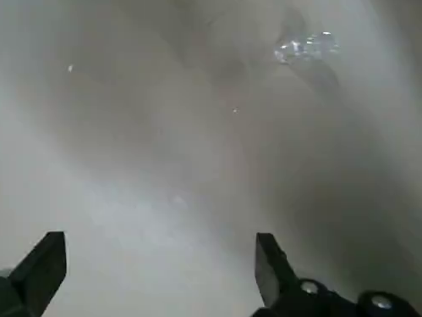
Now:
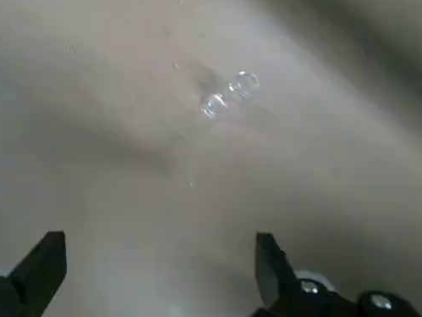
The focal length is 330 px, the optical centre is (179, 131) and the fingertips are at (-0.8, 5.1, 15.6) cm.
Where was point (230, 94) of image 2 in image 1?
[306, 47]
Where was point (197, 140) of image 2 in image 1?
[258, 76]
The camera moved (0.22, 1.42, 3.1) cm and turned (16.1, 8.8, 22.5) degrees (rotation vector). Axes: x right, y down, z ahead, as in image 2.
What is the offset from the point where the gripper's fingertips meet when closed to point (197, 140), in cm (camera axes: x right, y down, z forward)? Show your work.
Same point in image 1: (258, 76)
Lens distortion: small
Corrected for the turn = (258, 76) rotated by (-16.1, -8.8, -22.5) degrees = (198, 152)
Shift in y = 152 - 140 = 12 px
Pixels from centre = 152 - 131 = 21 px
Depth = (focal length * move down - pixels from centre * move ahead) / shift = (330 * 1.42 - 21 * 3.1) / 12 = (468.6 - 65.1) / 12 = 403.5 / 12 = 33.6 cm
Right of the camera = (x - centre x) * depth / focal length = (197 - 179) * 33.6 / 330 = 1.8 cm
Down from the camera = (y - centre y) * depth / focal length = (140 - 131) * 33.6 / 330 = 0.9 cm
Offset = (right, down, depth) - fingertips = (1.8, 0.9, 33.6) - (-0.8, 5.1, 15.6) = (2.6, -4.2, 18.0) cm
Would closing now pinch that exact spot? no
